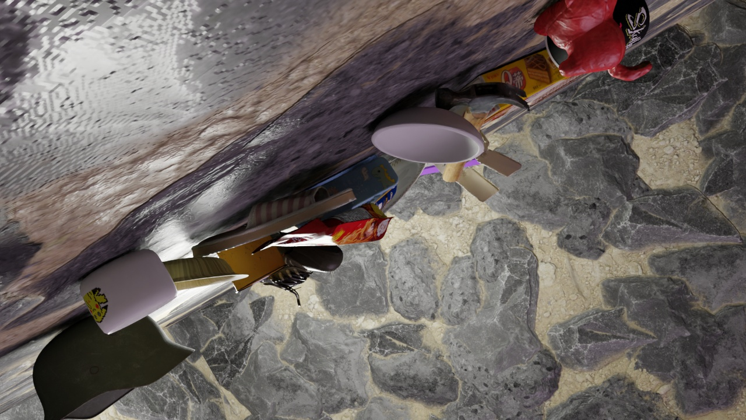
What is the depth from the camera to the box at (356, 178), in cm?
95.7
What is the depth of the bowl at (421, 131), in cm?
71.6
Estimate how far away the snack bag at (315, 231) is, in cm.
82.4
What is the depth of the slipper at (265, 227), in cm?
80.7
